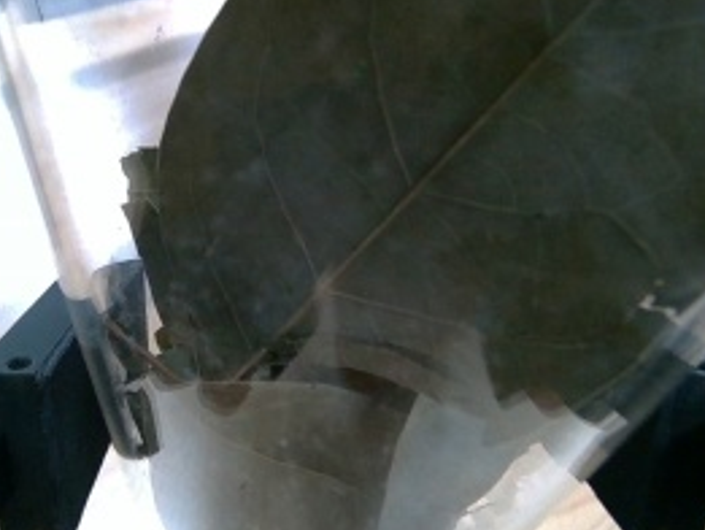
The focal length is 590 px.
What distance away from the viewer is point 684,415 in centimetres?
7.6

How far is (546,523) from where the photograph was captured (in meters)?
0.213

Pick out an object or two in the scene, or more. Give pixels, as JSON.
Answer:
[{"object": "leaf jar", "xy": [452, 206]}]

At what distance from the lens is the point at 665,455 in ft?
0.256

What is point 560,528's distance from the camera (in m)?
0.212

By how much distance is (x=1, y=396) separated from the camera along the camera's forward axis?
6.4 centimetres

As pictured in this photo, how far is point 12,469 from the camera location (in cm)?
6.7

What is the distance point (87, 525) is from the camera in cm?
18.6
